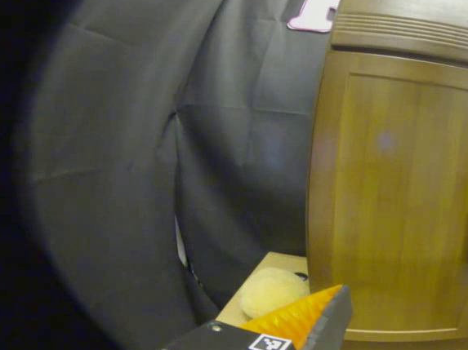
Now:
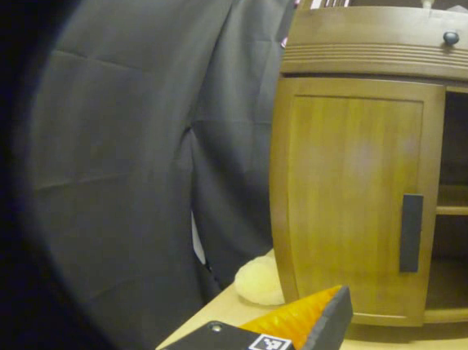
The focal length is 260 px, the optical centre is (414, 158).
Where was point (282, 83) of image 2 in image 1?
[332, 57]
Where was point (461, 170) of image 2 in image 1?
out of view
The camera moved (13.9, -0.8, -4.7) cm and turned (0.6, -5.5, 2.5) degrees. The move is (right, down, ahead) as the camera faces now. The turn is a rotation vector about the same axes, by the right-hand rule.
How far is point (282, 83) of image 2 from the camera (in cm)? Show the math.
Match in image 1: (332, 57)
Lens distortion: too large to triangulate
Estimated depth: about 38.2 cm
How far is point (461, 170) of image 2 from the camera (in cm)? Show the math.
Match in image 1: out of view, so can't triangulate
Estimated depth: about 90.2 cm
